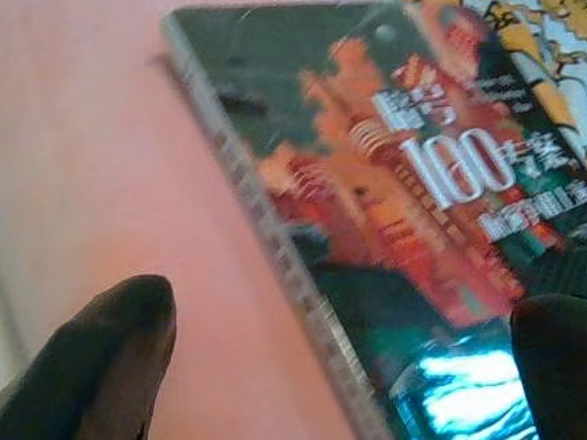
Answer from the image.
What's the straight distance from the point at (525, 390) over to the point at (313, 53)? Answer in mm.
About 129 mm
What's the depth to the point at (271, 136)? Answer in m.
About 0.162 m
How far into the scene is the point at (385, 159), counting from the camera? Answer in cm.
About 17.6 cm
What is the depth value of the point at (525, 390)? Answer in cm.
About 9.8 cm
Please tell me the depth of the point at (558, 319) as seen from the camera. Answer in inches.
About 3.4 in
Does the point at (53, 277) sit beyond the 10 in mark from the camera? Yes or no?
No
